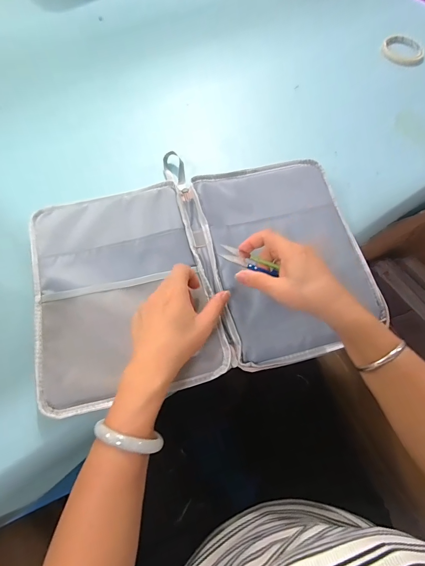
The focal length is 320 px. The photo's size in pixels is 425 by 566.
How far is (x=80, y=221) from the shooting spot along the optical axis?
17.45 inches

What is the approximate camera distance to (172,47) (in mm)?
735

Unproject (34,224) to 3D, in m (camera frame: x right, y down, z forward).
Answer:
(-0.245, -0.081, 0.438)

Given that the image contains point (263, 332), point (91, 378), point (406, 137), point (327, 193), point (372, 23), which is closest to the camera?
point (91, 378)

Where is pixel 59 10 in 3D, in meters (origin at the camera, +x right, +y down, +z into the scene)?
(-0.337, -0.601, 0.700)

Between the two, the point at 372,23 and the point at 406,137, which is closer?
the point at 406,137

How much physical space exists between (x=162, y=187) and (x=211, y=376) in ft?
0.889

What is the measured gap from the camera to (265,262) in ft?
1.308

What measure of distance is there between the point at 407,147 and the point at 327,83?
20.3 cm

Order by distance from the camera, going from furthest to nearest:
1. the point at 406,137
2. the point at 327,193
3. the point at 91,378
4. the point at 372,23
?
1. the point at 372,23
2. the point at 406,137
3. the point at 327,193
4. the point at 91,378

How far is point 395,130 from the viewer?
0.561m

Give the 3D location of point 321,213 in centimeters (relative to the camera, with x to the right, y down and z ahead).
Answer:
(16.1, -10.3, 46.7)

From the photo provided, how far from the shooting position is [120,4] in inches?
28.37

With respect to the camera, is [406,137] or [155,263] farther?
[406,137]

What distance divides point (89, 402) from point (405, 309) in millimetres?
711

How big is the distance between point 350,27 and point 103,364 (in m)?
0.858

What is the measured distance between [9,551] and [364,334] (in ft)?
1.537

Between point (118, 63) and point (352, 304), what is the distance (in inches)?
29.29

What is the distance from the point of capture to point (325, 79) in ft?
2.040

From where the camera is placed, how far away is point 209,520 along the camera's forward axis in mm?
517

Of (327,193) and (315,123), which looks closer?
(327,193)

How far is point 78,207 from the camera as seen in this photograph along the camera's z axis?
1.470 ft

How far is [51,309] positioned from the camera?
387mm
